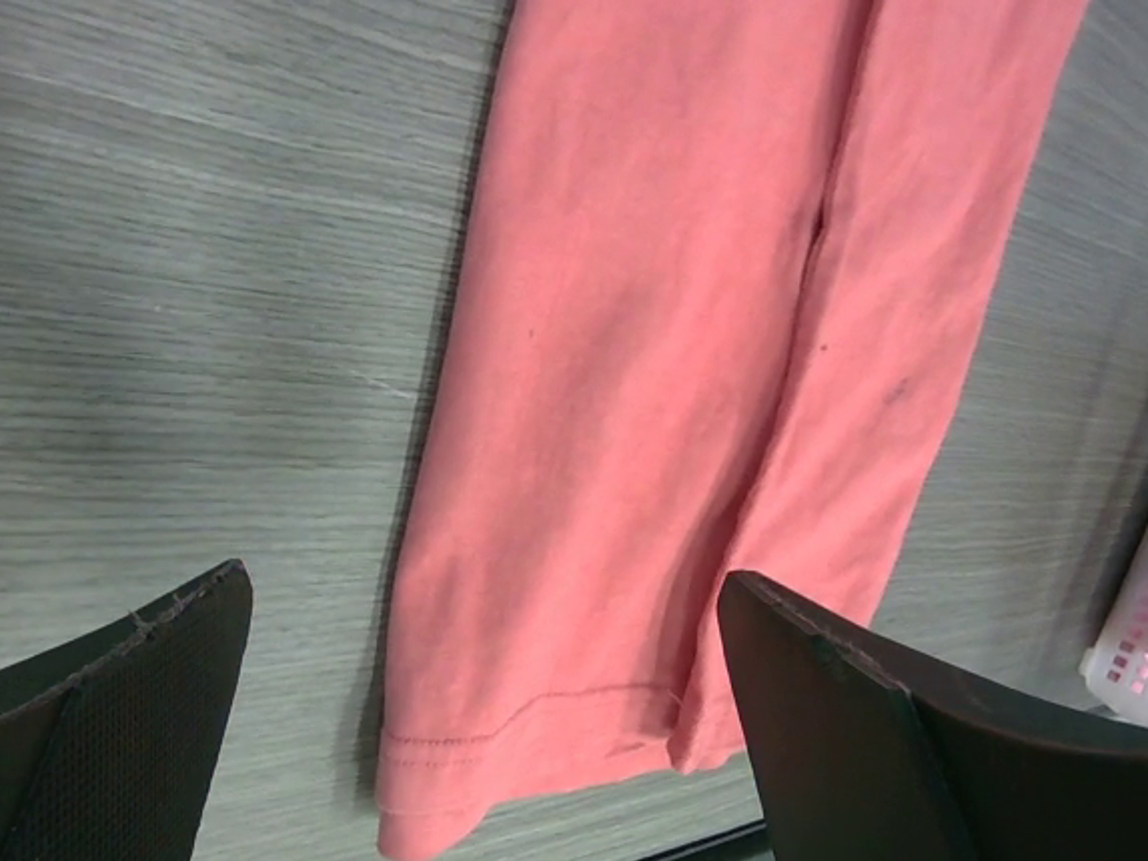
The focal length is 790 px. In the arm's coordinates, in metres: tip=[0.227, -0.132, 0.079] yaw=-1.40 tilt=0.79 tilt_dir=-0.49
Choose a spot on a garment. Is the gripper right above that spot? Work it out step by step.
Garment: at (744, 201)
Going straight down, the gripper lands at: (356, 495)
Error right in the image ≈ 0.128 m
Error up in the image ≈ 0.076 m
Image right, in the arm's axes = (cos(yaw), sin(yaw)) = (cos(-1.40), sin(-1.40)) = (0.170, -0.985)
Image up, in the arm's axes = (-sin(yaw), cos(yaw)) = (0.985, 0.170)
Move = error right · image right + error up · image up = 0.128 · (0.170, -0.985) + 0.076 · (0.985, 0.170) = (0.097, -0.113) m
Goal = tip + move = (0.227, -0.132) + (0.097, -0.113) = (0.324, -0.245) m
Length of the move = √(0.097² + (-0.113)²) = 0.149 m
Lined up (within 0.02 m)? 0.149 ≥ 0.02, so no
